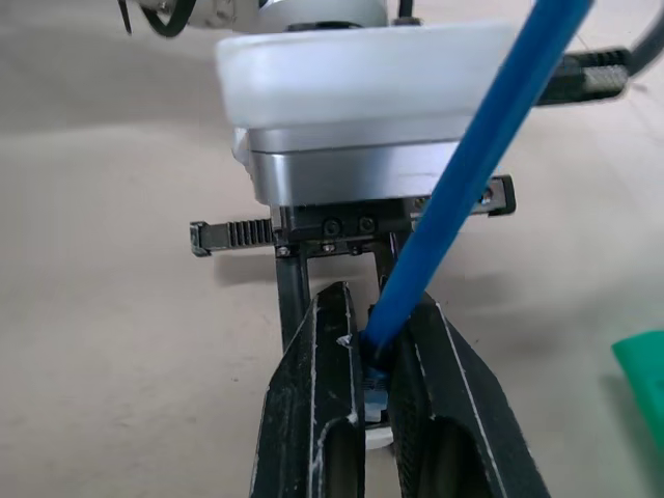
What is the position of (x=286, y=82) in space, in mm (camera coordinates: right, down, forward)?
(-6, -26, 63)

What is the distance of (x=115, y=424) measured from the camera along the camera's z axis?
0.443 feet

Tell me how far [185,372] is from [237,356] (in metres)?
0.019

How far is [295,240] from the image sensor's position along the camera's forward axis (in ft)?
0.383

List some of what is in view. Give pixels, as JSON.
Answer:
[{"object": "blue cable", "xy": [467, 156]}]

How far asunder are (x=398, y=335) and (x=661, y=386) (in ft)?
0.358

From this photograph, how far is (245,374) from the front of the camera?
14.6cm

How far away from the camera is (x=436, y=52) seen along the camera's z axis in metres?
0.064

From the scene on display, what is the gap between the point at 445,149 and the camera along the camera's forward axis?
0.075 meters

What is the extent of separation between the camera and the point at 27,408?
0.445ft

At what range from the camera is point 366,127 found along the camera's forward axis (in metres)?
0.069

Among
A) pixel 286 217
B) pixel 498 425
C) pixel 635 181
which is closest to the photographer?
pixel 498 425

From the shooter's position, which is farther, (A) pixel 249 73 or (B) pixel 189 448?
(B) pixel 189 448

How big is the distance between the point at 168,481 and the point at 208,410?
2.4 centimetres

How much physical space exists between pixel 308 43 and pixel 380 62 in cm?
1.1

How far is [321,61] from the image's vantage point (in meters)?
0.062

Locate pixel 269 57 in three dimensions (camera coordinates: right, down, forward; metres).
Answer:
(-0.009, -0.029, 0.061)
